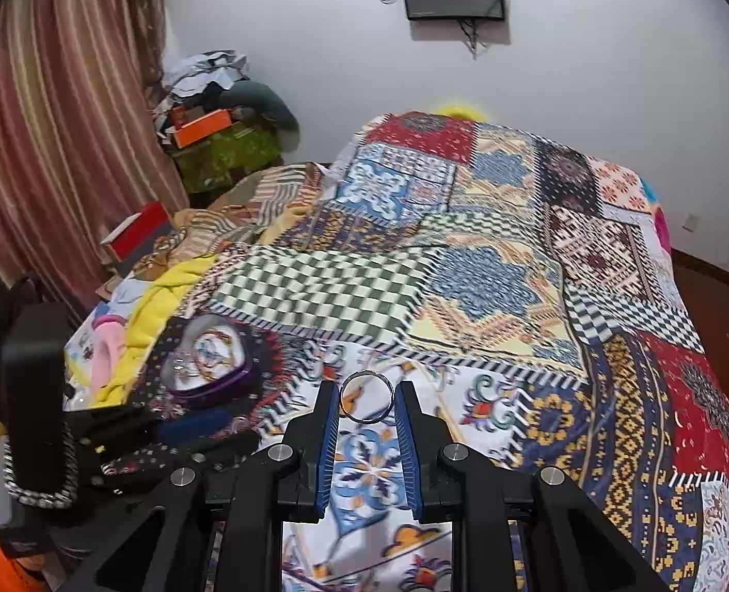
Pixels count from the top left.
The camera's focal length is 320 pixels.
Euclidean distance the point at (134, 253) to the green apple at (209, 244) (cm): can't see any green apple
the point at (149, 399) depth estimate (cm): 31
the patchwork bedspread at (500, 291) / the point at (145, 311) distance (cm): 54
